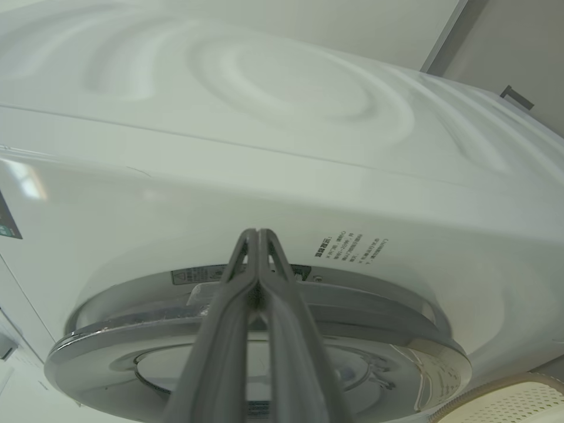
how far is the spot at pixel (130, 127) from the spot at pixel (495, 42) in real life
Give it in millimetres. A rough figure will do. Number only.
744
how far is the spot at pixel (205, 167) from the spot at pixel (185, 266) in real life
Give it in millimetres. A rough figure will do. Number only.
75
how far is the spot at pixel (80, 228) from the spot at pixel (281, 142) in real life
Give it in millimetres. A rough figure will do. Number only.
137
